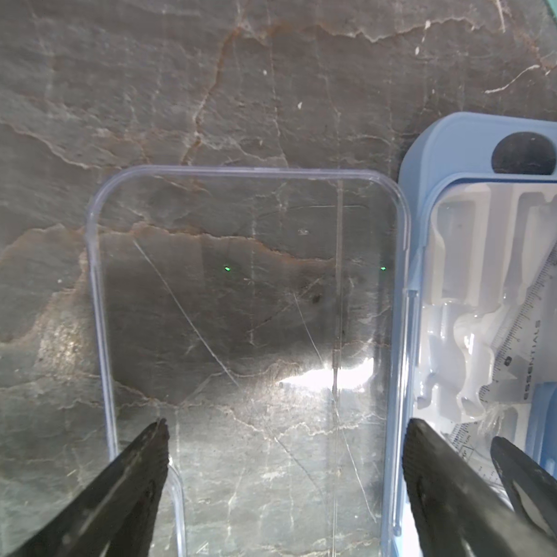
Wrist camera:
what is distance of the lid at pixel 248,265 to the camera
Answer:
Roughly 10.9 cm
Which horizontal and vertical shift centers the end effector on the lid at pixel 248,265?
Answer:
Left 1.3 cm / up 4.0 cm
